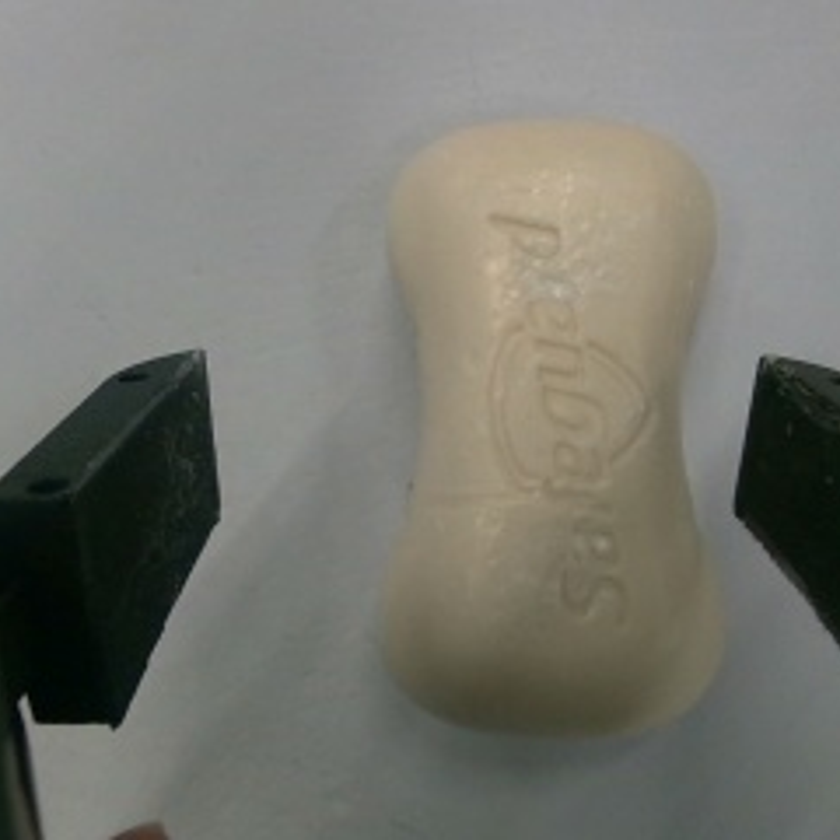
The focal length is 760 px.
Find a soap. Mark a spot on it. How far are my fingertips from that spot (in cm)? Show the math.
Where the fingertips would meet: pixel (464, 387), depth ≈ 10.8 cm
Soap: pixel (551, 593), depth ≈ 10.5 cm
Ahead = object depth − fingertip depth = 10.5 − 10.8 = -0.3 cm
Right of the fingertips ≈ 1.2 cm
Down from the fingertips ≈ 2.8 cm
Straight-line distance = √(ahead² + right² + down²) = √((-0.3)² + 1.2² + 2.8²) = 3.1 cm
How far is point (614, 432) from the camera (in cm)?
10.7
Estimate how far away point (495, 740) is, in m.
0.133
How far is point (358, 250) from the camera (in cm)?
14.3
